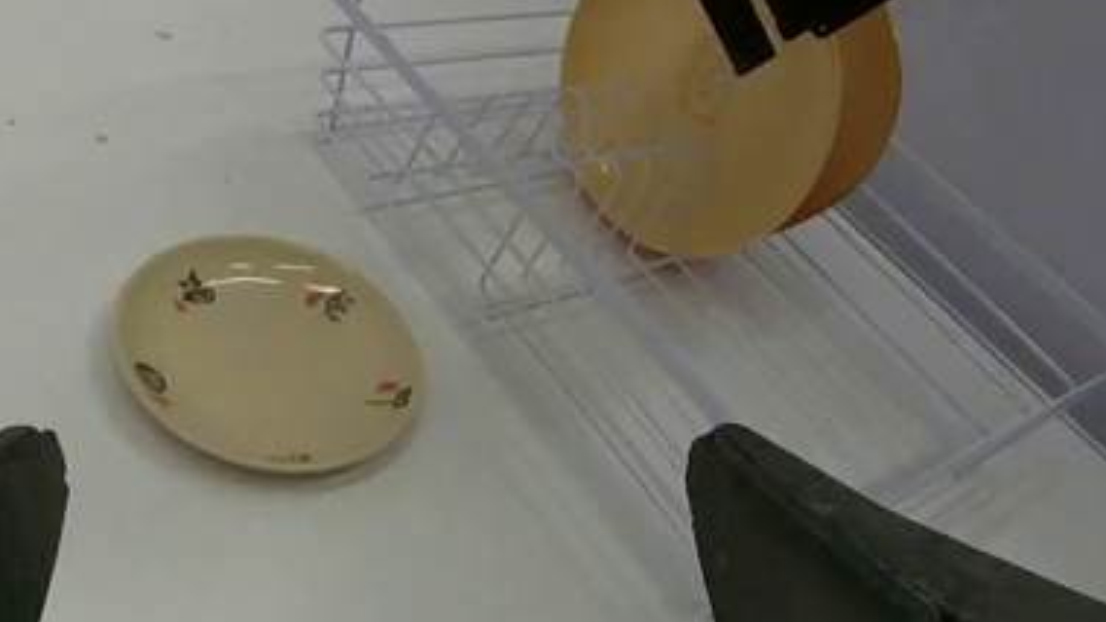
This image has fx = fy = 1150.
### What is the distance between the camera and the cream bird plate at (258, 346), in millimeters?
559 millimeters

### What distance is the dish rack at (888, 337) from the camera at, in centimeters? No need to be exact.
75 centimeters

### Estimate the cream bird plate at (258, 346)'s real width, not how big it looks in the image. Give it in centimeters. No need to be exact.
15 centimeters

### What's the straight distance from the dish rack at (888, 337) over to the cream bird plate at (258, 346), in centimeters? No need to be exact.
44 centimeters

